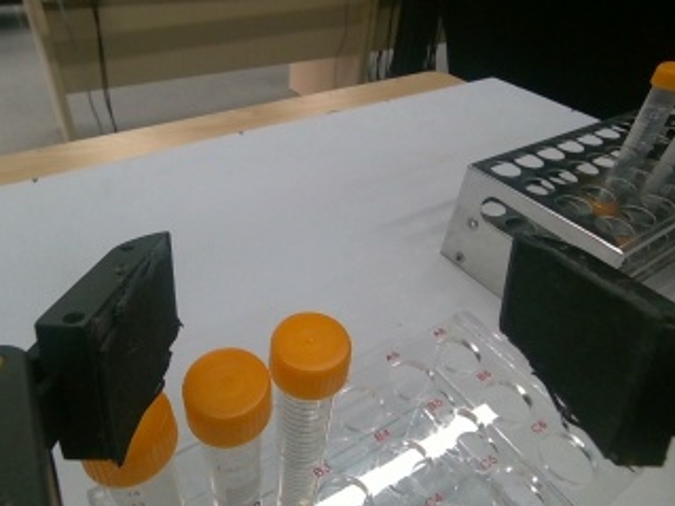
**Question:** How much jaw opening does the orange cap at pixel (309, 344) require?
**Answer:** 19 mm

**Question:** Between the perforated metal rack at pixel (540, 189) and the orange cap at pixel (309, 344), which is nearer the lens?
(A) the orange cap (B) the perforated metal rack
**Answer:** (A)

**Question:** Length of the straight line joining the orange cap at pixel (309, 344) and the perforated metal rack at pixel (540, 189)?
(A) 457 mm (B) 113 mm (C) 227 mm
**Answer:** (C)

